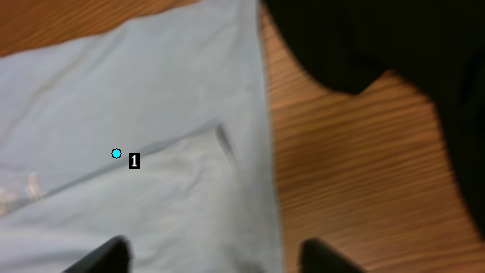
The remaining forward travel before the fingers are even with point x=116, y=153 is 0.181 metres.
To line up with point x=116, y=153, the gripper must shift left.
